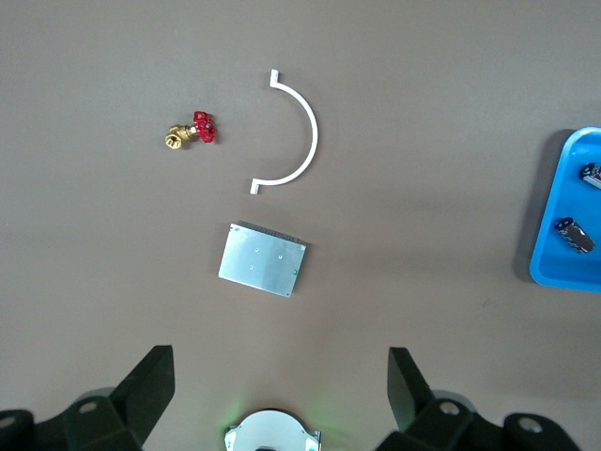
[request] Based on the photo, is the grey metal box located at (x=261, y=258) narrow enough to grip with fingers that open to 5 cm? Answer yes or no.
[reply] No
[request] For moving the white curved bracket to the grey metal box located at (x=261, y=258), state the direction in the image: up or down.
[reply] Down
